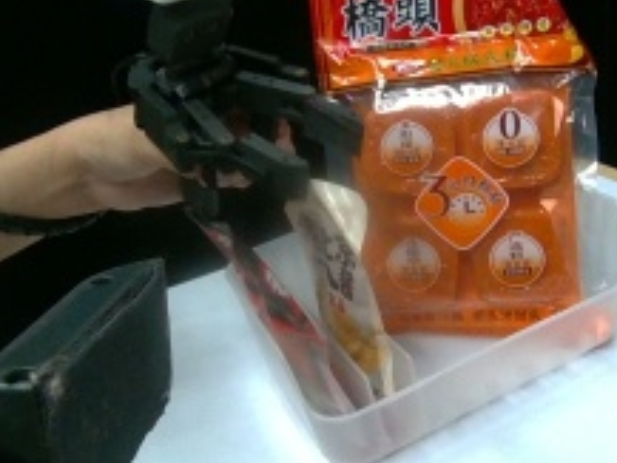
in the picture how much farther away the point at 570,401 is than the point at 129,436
28.4 centimeters
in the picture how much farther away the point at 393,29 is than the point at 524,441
8.6 centimeters
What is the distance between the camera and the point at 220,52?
38.6 centimeters
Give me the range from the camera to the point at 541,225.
40.0 centimeters
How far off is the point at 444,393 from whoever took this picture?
34.4 centimeters
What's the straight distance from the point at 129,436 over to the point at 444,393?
29.5 centimeters
